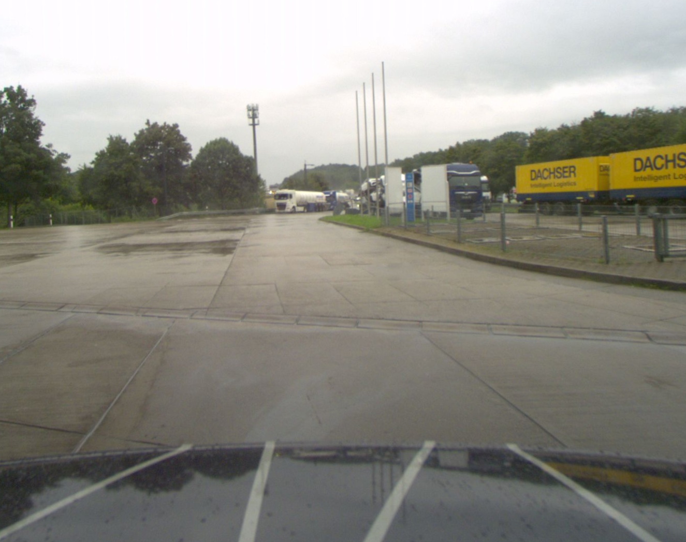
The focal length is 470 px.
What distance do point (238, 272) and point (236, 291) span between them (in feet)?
7.31

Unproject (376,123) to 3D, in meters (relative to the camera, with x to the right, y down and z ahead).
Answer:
(2.06, -9.81, 31.20)

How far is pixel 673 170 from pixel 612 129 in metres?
28.3

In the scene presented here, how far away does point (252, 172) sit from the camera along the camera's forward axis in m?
62.9

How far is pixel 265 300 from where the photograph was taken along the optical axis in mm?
7993

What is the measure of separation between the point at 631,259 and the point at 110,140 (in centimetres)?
5672

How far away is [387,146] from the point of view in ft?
95.3

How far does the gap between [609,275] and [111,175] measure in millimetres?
52007

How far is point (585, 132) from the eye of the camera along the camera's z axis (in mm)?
61019

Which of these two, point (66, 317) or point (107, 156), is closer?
point (66, 317)

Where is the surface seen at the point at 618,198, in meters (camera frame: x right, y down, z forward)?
(16.54, -4.69, 31.61)

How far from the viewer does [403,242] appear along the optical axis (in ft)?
58.0

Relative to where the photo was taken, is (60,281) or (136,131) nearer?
(60,281)

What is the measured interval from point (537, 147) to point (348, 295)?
58.4 metres

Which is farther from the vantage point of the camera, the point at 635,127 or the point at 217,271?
the point at 635,127

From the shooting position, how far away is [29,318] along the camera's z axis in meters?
6.72

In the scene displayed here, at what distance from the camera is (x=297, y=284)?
944cm

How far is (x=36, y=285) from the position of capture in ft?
30.8

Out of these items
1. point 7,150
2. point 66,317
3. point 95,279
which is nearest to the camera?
point 66,317

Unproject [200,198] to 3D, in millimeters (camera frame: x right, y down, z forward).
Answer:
(-18796, -9261, 58317)

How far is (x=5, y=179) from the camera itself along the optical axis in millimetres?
36022

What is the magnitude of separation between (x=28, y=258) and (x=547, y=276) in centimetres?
1539

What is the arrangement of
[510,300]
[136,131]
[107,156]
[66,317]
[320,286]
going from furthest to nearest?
[136,131], [107,156], [320,286], [510,300], [66,317]
